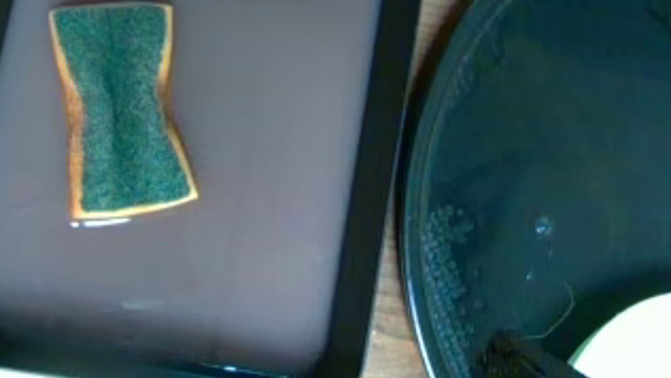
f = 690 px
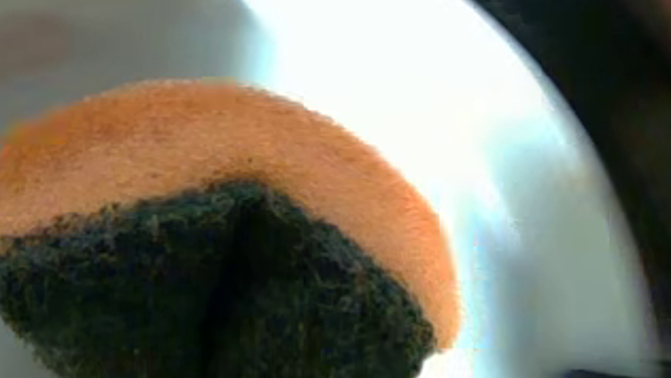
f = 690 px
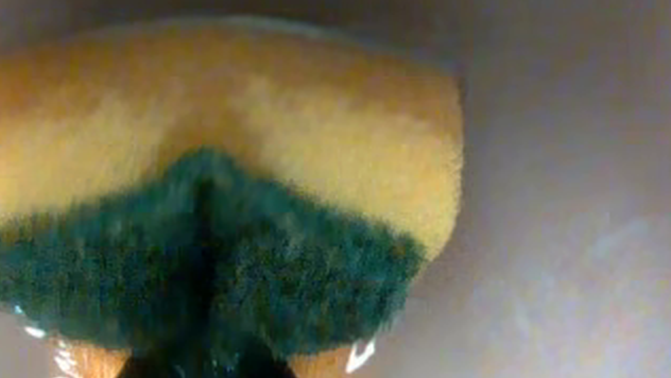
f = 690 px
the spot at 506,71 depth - 91 mm.
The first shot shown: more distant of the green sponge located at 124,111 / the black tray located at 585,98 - The black tray.
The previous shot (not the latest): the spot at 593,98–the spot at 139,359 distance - 144 mm.
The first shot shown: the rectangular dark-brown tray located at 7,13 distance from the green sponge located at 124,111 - 74 mm.
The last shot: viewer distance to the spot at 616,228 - 105 mm.
